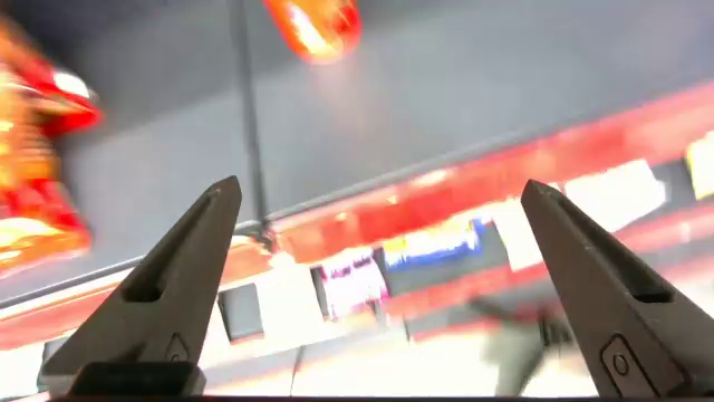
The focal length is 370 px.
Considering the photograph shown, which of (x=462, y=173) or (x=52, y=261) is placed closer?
(x=462, y=173)

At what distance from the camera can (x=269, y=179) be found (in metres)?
0.266

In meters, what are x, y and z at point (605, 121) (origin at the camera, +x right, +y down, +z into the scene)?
(0.150, -0.053, 0.220)

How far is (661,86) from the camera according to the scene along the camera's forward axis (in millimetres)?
220

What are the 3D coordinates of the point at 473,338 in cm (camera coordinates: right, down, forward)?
(30.0, 33.7, 94.3)

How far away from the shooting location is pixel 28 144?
1.051ft

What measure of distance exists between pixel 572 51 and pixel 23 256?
0.439m

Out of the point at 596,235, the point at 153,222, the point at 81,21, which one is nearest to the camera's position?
the point at 596,235

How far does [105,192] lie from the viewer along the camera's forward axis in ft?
1.013

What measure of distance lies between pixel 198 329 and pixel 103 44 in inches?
17.68

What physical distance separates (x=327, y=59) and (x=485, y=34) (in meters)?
0.124

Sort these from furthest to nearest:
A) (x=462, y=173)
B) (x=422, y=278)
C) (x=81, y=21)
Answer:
(x=422, y=278)
(x=81, y=21)
(x=462, y=173)

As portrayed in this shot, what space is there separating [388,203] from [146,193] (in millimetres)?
200

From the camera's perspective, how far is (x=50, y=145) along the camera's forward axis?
35.9cm

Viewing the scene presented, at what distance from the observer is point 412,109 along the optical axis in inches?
10.19

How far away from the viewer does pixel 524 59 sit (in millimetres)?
252

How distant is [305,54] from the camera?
30.1 centimetres

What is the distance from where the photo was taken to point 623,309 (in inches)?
3.10

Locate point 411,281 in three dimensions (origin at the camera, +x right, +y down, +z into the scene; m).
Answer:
(0.090, 0.123, 0.611)

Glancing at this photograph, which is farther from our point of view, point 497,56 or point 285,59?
point 285,59

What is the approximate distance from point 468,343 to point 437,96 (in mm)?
837

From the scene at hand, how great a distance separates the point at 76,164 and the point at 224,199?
316 mm
